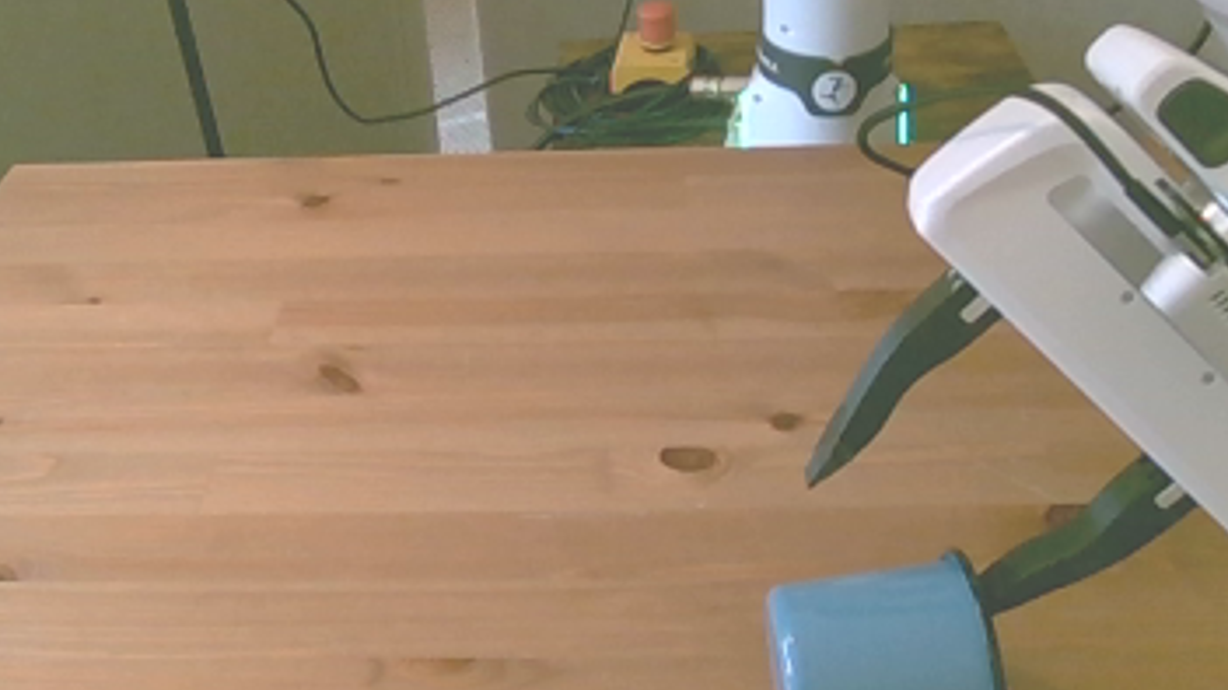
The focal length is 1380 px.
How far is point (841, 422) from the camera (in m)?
0.53
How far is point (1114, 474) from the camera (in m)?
0.53
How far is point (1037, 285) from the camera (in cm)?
48.6
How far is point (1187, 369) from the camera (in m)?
0.49
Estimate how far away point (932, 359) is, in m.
0.51
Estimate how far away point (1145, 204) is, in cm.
47.4
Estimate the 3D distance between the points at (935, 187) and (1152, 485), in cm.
14.5
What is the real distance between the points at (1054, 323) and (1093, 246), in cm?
3.1
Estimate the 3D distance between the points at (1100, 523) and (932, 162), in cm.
15.3
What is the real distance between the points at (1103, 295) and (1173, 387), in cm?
4.4
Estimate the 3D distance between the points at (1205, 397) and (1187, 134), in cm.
10.3
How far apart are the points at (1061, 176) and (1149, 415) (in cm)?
9.6
